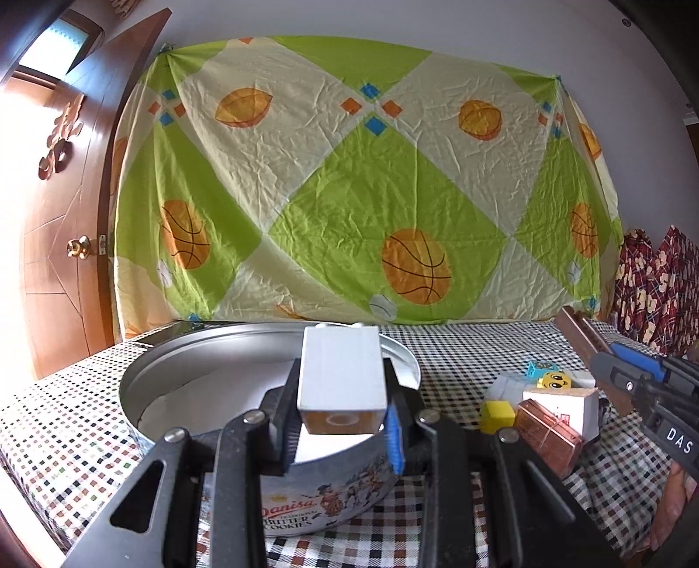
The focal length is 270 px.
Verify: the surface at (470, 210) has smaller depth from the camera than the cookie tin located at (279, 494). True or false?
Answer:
false
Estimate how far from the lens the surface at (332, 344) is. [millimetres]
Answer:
105 mm
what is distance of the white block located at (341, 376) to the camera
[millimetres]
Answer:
94 mm
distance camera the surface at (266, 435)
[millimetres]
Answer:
73 mm
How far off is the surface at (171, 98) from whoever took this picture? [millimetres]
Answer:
449 mm
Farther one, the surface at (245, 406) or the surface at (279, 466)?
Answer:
the surface at (245, 406)
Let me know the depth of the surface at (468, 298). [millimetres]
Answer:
554 mm
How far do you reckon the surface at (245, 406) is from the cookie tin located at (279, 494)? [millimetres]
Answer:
161 mm
